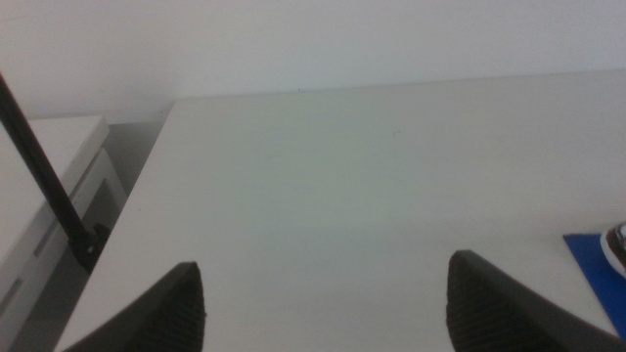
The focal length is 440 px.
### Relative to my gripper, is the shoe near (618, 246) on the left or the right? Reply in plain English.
I'm going with right.

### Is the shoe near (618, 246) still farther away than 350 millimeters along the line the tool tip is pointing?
Nope

